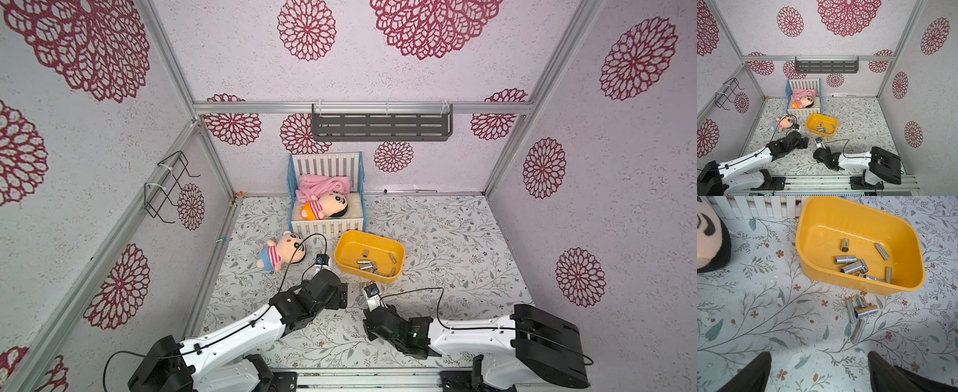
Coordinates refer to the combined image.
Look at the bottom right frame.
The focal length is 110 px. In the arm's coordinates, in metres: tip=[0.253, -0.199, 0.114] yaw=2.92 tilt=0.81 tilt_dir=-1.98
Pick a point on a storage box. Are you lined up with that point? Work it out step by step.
Storage box: at (825, 216)
Spot straight below the gripper: (810, 345)
Error right in the image ~ 0.024 m
Error up in the image ~ 0.256 m
Image right, in the arm's axes = (cos(yaw), sin(yaw)) = (cos(2.92), sin(2.92)) = (-0.976, 0.220)
Image up, in the arm's axes = (-sin(yaw), cos(yaw)) = (-0.220, -0.976)
Move = error right * image right + error up * image up = 0.024 * (-0.976, 0.220) + 0.256 * (-0.220, -0.976) = (-0.080, -0.245) m
New position = tip + move = (0.253, -0.199) + (-0.080, -0.245) = (0.173, -0.444) m
Length of the move = sqrt((-0.080)**2 + (-0.245)**2) = 0.258 m
Lined up (within 0.02 m)? 0.258 >= 0.02, so no
